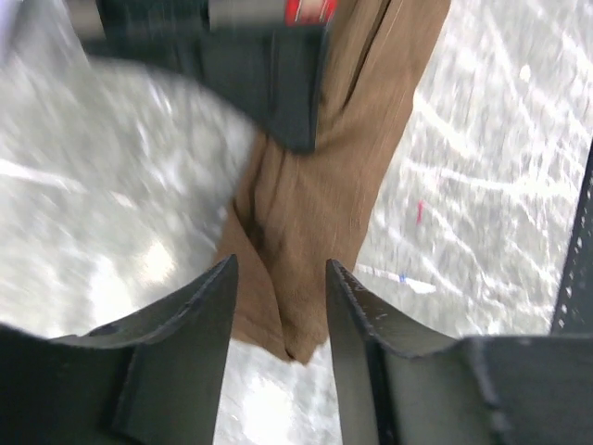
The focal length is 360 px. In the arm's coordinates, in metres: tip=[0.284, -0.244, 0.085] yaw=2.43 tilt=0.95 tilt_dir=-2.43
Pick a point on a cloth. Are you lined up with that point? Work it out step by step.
Cloth: pixel (299, 212)
Going straight down, the gripper lands at: (265, 261)
Gap right in the picture ~ 0.021 m
Gap up in the picture ~ 0.028 m
Picture right, in the arm's axes = (cos(yaw), sin(yaw)) = (cos(2.43), sin(2.43)) = (-0.757, 0.653)
Picture up, in the arm's axes = (-sin(yaw), cos(yaw)) = (-0.653, -0.757)
Move = gap right * picture right + gap up * picture up = 0.021 * (-0.757, 0.653) + 0.028 * (-0.653, -0.757) = (-0.034, -0.007) m
Goal = tip + move = (0.284, -0.244) + (-0.034, -0.007) = (0.250, -0.251) m
Distance to move = sqrt((-0.034)**2 + (-0.007)**2) = 0.035 m
Lined up (within 0.02 m)? 0.035 >= 0.02, so no
